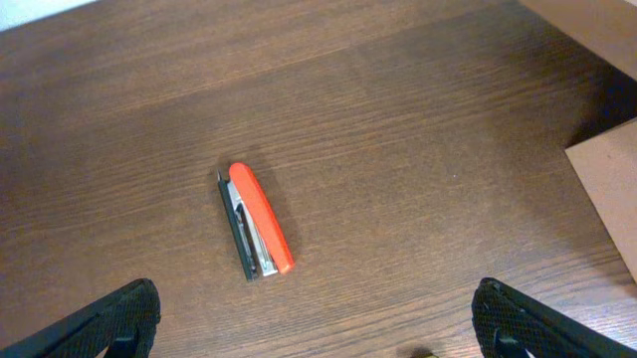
Measured from the camera, the point at (406,99) is 29.9 cm away.
The photo places the point at (148,214) at a depth of 31.5 cm.
In this image, the depth of the point at (295,92) is roughly 31.6 cm.
